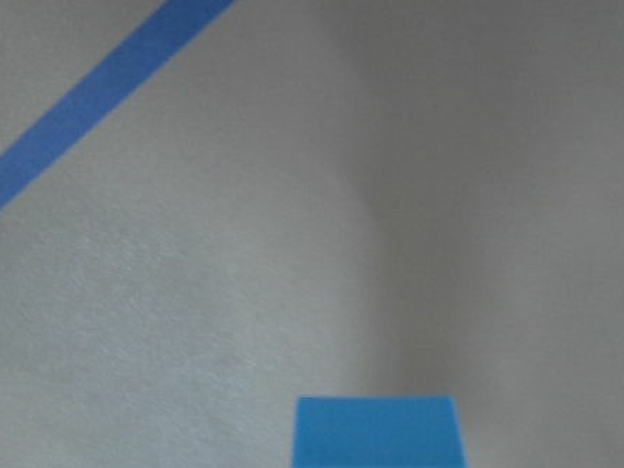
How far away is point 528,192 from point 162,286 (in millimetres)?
108

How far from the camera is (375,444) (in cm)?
14.9

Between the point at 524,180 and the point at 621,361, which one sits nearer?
the point at 524,180

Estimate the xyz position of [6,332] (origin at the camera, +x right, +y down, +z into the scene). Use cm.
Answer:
(-9.5, 3.1, 20.6)

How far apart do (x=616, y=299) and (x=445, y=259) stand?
5.5 cm

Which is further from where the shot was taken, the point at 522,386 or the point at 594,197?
the point at 522,386

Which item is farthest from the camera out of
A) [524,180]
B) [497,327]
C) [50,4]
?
[497,327]

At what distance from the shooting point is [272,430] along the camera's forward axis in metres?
0.226

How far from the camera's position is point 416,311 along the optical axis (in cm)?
20.0

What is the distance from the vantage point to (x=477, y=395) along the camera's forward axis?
21.7cm

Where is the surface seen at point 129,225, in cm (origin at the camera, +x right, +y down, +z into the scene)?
(-5.1, -0.2, 18.5)

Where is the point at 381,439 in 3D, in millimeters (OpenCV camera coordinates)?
(16, 47, 150)

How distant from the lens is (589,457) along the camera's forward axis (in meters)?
0.231

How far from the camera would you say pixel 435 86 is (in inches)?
6.45

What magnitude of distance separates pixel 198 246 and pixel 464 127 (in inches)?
3.17

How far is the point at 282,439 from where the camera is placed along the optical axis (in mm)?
228

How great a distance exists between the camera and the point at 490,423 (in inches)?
8.80

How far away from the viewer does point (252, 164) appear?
0.576ft

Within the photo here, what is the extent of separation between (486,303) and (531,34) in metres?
0.080

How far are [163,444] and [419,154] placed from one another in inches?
5.36

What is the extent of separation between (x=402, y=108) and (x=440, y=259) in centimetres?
4.8

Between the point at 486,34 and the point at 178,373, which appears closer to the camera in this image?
the point at 486,34

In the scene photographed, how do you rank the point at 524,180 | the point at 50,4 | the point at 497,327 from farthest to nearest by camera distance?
the point at 497,327 → the point at 524,180 → the point at 50,4
